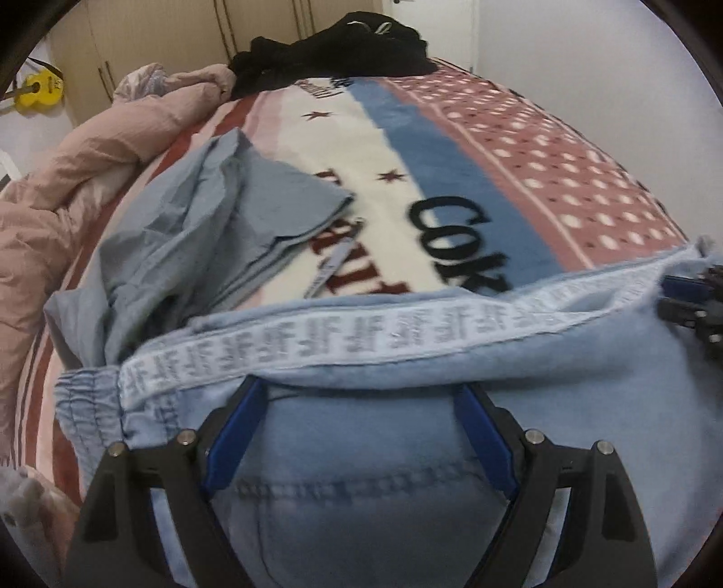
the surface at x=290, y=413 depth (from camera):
0.111 m.
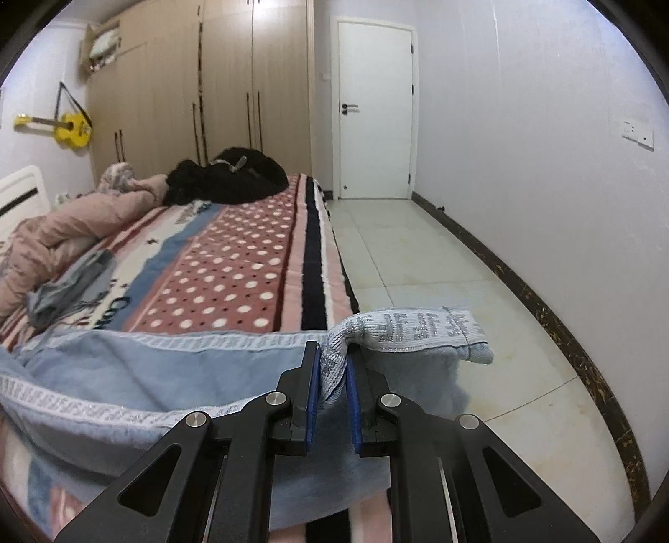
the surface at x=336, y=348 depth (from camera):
0.103 m.
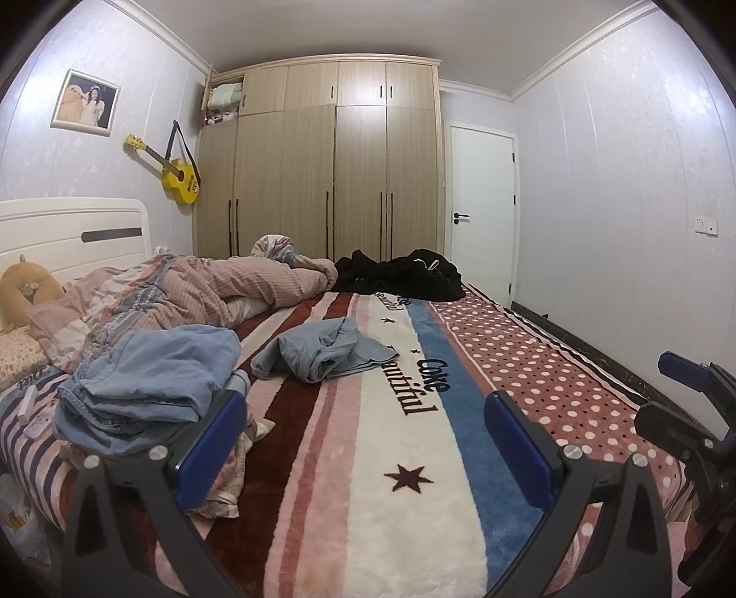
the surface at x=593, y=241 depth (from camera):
1.566 m.
